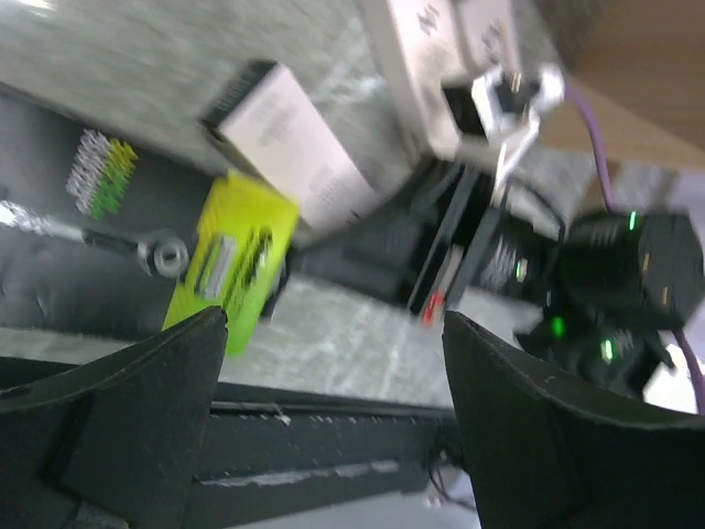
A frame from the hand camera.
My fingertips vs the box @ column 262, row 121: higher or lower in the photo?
lower
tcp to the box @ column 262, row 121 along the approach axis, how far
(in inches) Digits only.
5.9
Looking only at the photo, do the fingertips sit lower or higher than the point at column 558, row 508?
higher
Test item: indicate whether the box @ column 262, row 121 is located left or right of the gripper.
left
